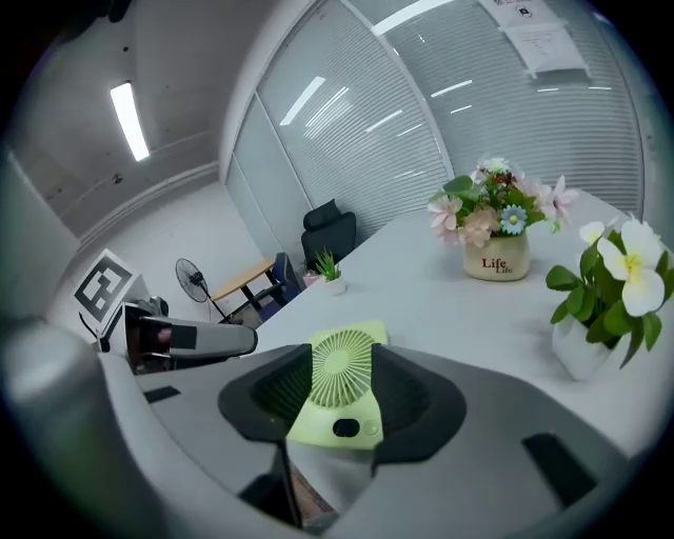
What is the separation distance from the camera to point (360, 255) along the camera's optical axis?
620 millimetres

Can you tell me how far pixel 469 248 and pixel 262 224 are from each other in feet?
8.670

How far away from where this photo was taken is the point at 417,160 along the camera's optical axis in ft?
2.236

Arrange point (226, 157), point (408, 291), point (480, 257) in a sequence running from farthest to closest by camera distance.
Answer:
point (226, 157), point (408, 291), point (480, 257)

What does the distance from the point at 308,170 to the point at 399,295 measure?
1.280m

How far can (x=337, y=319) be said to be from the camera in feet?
1.072

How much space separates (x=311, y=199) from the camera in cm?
134.1

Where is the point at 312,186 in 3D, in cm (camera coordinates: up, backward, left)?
(68.8, -125.3, 23.5)

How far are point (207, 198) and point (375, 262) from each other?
3682 mm

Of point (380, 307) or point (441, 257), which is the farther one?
point (441, 257)

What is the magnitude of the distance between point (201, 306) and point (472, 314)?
3.618 metres

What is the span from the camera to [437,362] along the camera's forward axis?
7.0 centimetres

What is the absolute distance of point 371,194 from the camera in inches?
37.88

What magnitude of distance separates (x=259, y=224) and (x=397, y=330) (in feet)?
8.953

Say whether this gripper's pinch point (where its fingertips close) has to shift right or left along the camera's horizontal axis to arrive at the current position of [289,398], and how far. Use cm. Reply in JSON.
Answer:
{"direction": "left", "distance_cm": 2.4}

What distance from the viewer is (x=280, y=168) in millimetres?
1374

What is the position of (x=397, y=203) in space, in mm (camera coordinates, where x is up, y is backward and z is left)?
(385, -885, -343)

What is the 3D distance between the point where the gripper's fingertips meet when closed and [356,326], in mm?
129

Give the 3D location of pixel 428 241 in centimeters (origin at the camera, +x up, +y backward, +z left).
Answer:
(8.3, -46.0, -27.6)

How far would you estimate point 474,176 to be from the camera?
18.3 cm

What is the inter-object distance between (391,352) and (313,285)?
0.473 m

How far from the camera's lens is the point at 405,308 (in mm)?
270

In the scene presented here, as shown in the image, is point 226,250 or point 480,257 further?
point 226,250

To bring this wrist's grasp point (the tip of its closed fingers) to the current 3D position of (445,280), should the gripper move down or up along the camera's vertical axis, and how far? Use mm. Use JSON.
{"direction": "up", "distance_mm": 29}

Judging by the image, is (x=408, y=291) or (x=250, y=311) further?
(x=250, y=311)

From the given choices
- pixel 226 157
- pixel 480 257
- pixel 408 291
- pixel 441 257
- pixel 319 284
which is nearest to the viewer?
pixel 480 257

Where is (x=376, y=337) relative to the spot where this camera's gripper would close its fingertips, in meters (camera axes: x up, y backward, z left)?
(-0.038, -0.090, -0.055)
